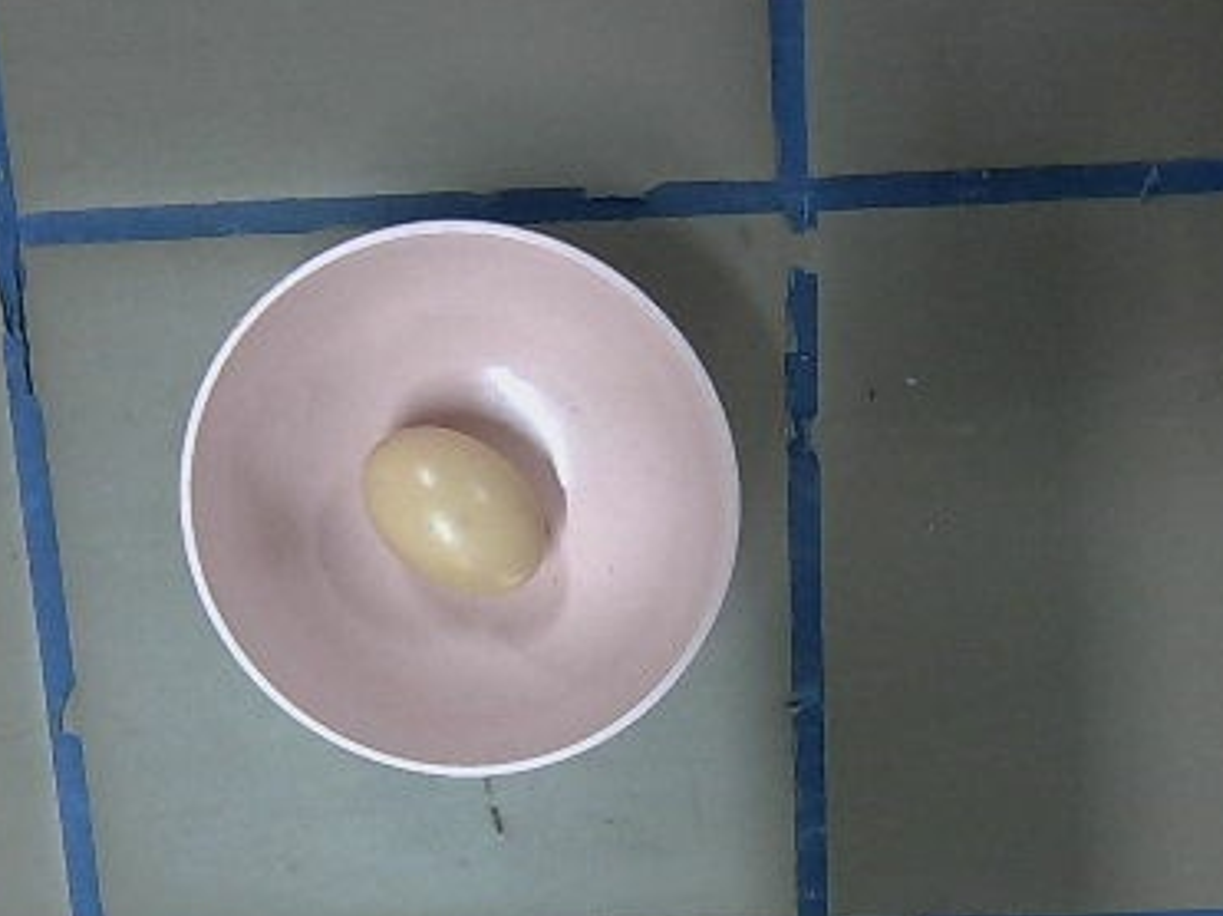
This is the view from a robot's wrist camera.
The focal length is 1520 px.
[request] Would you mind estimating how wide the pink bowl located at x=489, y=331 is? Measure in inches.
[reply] 6 in
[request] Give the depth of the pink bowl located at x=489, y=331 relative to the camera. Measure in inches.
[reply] 18 in
